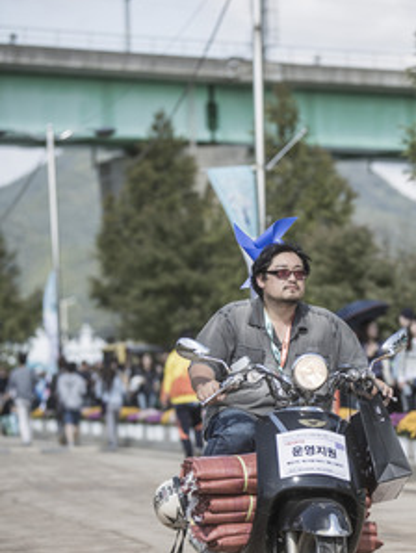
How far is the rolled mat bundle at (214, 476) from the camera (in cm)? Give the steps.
Edges: (181, 475), (257, 473)
Real span ≈ 33.4 cm
Span in the image = √((257 - 181)² + (475 - 473)²) = 76 px
Focal length ≈ 1710 px
Distance from the camera = focal length × real span / span in the image = 1710 × 33.4 / 76 = 751.5 cm
